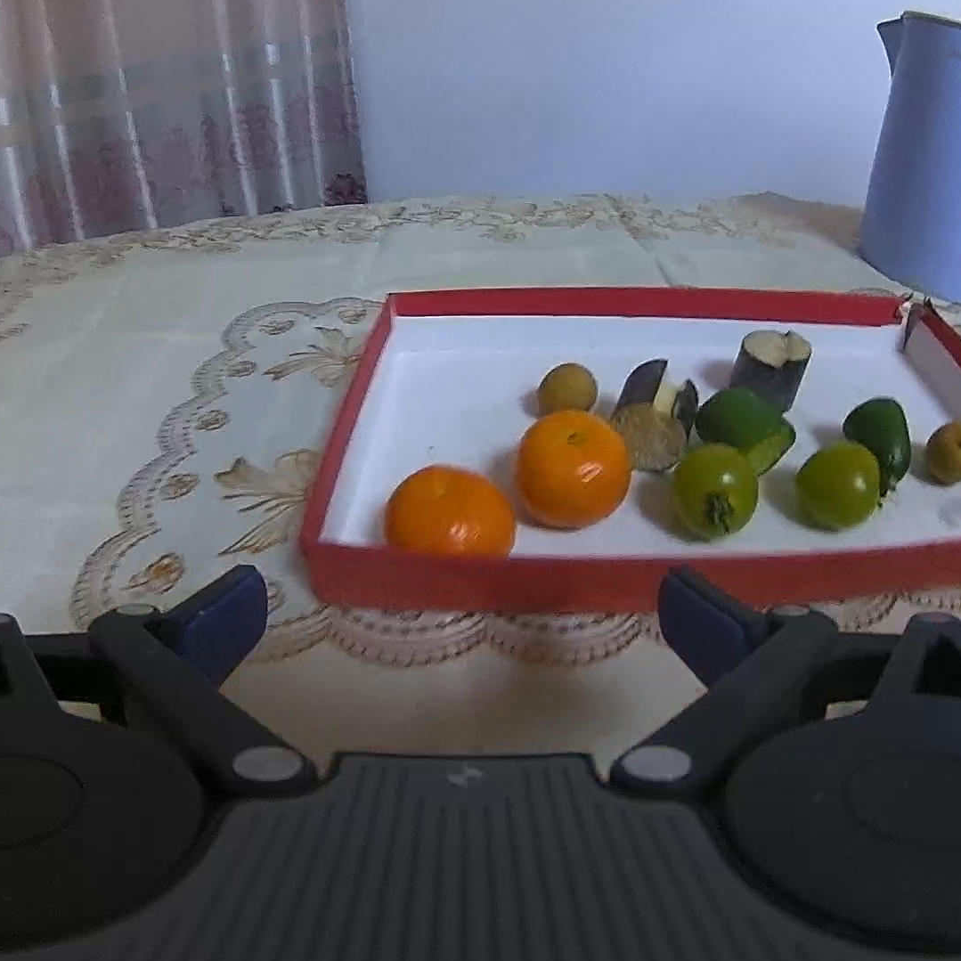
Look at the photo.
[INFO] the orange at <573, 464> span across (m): 0.042
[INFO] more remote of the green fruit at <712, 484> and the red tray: red tray
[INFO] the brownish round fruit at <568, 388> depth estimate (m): 0.285
